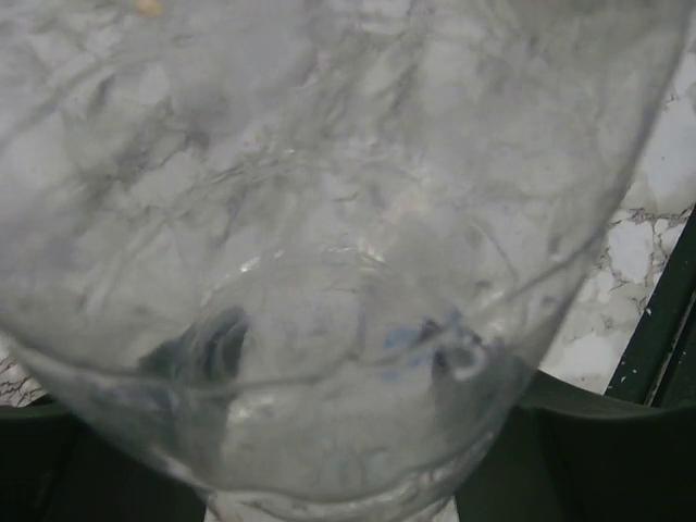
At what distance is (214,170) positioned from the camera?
34.3cm

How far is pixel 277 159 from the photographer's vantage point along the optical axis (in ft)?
1.150

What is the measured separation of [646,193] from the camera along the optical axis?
36.6 centimetres

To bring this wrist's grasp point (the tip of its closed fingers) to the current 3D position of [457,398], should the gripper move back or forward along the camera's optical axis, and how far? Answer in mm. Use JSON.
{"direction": "back", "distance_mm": 43}

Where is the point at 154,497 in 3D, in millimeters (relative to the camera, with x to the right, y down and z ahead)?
(-39, 46, 84)

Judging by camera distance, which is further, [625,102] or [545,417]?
[625,102]

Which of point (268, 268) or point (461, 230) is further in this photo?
point (461, 230)

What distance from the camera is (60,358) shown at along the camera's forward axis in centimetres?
28.5

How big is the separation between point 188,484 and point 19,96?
0.398m

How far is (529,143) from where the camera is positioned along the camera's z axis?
0.374 metres

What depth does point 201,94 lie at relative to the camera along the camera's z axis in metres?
0.366

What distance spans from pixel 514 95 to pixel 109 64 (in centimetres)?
36.5

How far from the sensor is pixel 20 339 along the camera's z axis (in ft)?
0.946

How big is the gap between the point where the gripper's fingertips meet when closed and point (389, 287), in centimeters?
17.4

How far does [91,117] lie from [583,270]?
421 millimetres

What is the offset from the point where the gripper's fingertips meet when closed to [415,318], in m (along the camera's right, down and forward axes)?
(0.054, 0.019, 0.163)

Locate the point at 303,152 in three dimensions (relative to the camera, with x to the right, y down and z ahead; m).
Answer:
(-0.039, -0.094, 0.354)

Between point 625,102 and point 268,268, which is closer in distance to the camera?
point 268,268

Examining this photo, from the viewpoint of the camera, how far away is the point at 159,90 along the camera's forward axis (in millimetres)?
365

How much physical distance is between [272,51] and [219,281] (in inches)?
8.75

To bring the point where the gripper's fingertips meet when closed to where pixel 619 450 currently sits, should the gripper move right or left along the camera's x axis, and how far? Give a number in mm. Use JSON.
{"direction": "right", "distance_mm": 36}

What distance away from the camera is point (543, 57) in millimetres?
409

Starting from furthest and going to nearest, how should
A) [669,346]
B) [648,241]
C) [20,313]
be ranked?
1. [648,241]
2. [669,346]
3. [20,313]

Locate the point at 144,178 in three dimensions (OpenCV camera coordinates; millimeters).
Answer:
(-164, -69, 336)

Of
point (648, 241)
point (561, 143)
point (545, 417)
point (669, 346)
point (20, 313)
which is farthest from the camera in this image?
point (561, 143)

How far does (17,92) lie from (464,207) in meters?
0.386

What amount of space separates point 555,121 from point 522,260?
0.476ft
